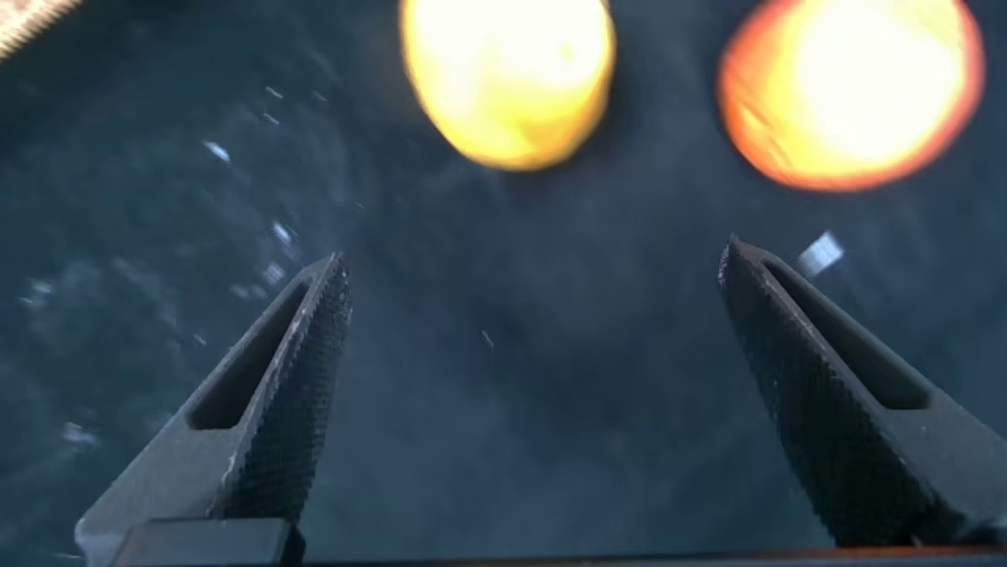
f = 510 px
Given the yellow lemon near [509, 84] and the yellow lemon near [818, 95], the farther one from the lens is the yellow lemon near [818, 95].
